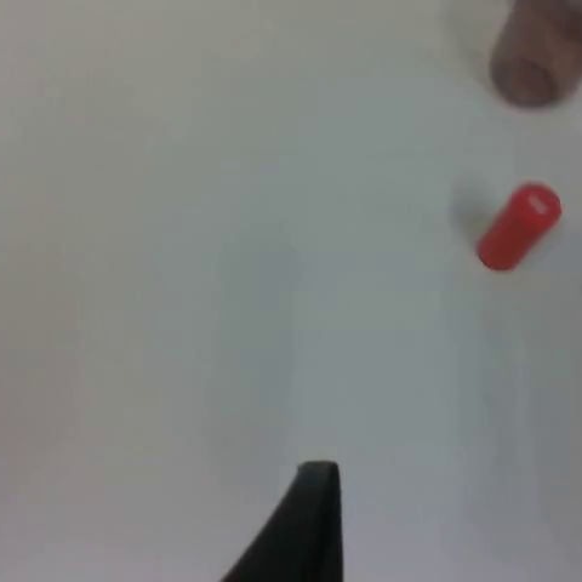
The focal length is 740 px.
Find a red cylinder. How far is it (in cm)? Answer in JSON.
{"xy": [530, 215], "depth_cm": 42.3}
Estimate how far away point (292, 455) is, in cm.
39.2
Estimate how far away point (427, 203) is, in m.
0.481
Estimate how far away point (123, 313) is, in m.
0.409
